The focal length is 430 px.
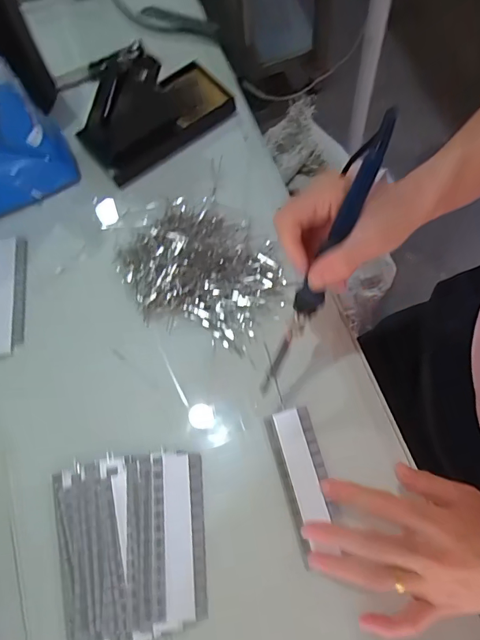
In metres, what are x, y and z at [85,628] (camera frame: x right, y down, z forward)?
(-0.115, 0.230, 0.301)

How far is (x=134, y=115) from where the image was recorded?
1.595ft

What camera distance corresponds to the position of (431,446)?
462 millimetres

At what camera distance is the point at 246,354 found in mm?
398

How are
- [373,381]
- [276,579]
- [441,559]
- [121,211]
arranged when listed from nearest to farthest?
1. [441,559]
2. [276,579]
3. [373,381]
4. [121,211]

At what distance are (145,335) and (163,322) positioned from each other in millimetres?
20

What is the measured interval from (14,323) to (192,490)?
23.4cm

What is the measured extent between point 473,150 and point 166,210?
29.2cm

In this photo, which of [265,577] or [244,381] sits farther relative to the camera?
[244,381]

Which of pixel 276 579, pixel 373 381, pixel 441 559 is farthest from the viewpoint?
pixel 373 381

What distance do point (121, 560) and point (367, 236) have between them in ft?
1.008

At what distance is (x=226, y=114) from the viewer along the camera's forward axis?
511mm

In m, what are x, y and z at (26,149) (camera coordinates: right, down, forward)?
(-0.200, -0.157, 0.456)

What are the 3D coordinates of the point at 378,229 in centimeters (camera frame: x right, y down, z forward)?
(10.0, -6.3, 31.3)

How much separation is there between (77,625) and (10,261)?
0.339m

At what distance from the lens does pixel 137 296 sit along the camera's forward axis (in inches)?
16.73

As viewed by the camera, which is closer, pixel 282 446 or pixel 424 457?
pixel 282 446

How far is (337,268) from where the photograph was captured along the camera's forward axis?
0.308m

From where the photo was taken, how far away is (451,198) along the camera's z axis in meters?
0.364

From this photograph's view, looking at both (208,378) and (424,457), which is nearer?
(208,378)

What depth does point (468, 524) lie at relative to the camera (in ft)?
0.865

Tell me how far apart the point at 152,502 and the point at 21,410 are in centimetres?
15.0

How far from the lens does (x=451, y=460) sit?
0.442 m
